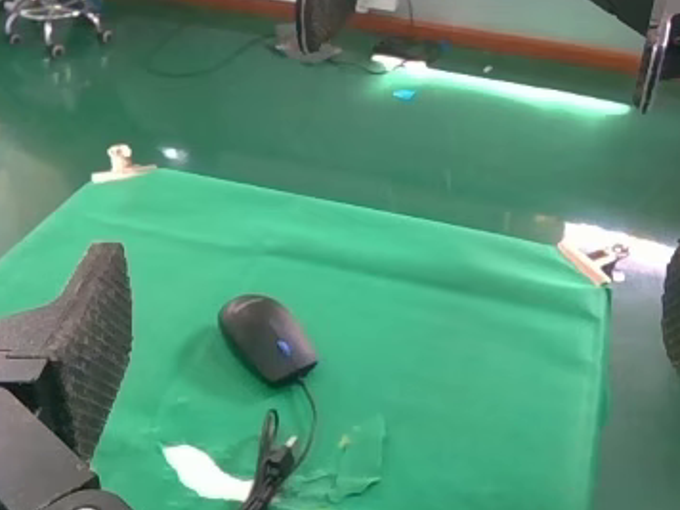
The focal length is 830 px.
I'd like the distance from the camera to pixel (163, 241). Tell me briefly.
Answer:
I'd estimate 0.877 m.
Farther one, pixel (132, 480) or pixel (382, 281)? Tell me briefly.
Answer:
I'd go with pixel (382, 281).
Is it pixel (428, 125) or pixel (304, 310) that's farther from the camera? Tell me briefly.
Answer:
Pixel (428, 125), I'd say.
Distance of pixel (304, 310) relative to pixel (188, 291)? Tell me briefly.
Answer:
Roughly 0.117 m in a straight line.
